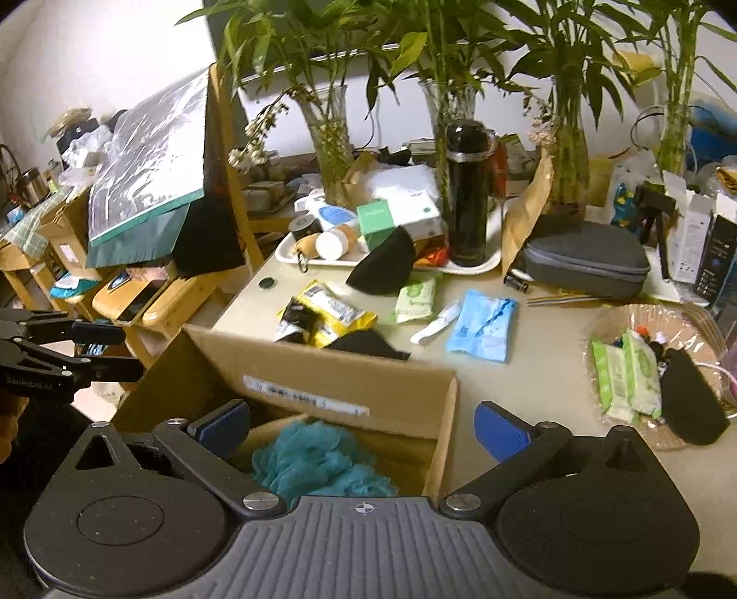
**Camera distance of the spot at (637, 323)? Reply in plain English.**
The camera is 39.1 cm from the spot at (637, 323).

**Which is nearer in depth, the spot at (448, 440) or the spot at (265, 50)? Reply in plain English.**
The spot at (448, 440), it seems.

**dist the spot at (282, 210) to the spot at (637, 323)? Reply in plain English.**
approx 101.3 cm

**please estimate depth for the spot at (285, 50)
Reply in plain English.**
Somewhere near 49.8 cm.

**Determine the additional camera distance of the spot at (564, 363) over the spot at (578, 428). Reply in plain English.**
Roughly 6.8 cm.

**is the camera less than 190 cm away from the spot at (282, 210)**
yes

